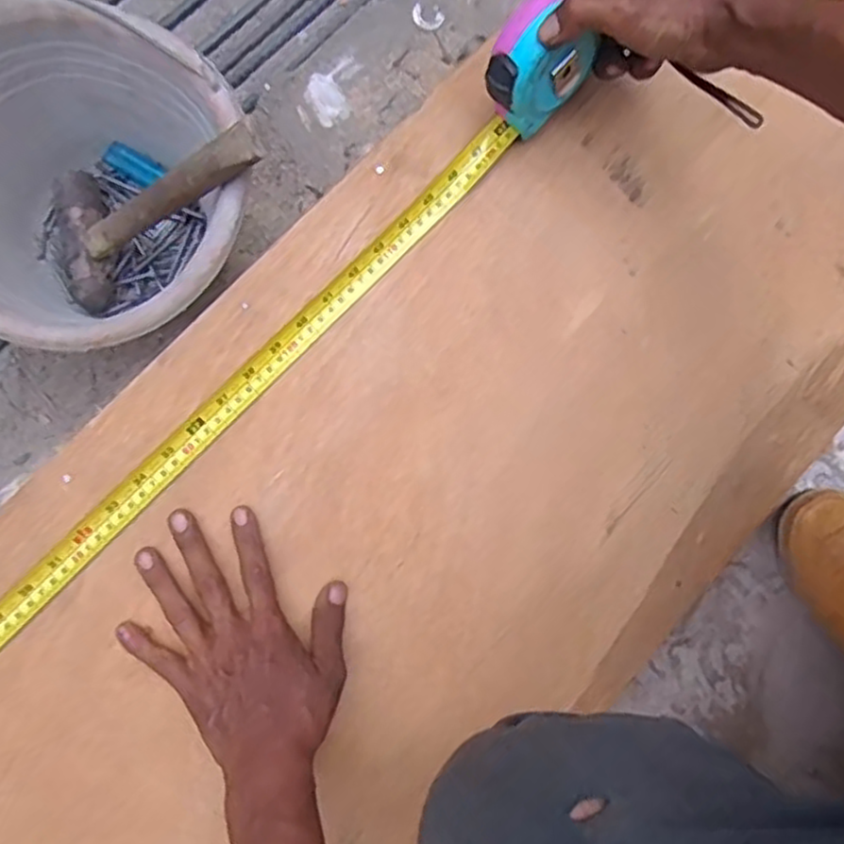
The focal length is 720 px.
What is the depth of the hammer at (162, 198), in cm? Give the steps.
Edge pixels: (68, 291), (246, 117)
Physical size across the line of sight ≈ 19.4 cm
Size in the image = √((246 − 68)² + (291 − 117)²) = 249 px
Depth = focal length × physical size / size in the image = 720 × 19.4 / 249 = 56.1 cm
